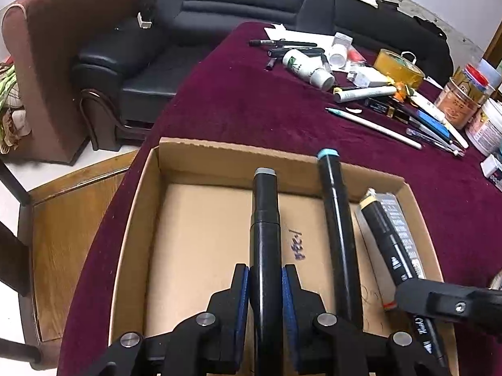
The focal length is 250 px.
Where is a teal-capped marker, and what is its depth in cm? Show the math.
Position in the image: (334, 227)
Opposite edges: (328, 240), (354, 237)
Size in the image = sqrt((354 - 328)^2 + (240 - 237)^2) = 26 px
Actual size ≈ 1.6 cm
Depth = focal length * actual size / size in the image = 250 * 1.6 / 26 = 15.4 cm
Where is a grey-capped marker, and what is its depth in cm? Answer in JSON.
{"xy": [265, 235], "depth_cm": 12.0}
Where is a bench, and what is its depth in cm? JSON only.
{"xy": [267, 106], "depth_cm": 26.0}
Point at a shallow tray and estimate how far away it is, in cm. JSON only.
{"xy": [203, 158], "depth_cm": 15.8}
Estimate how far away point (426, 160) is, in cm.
28.1
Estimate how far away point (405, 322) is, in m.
0.152
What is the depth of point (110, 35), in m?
0.790
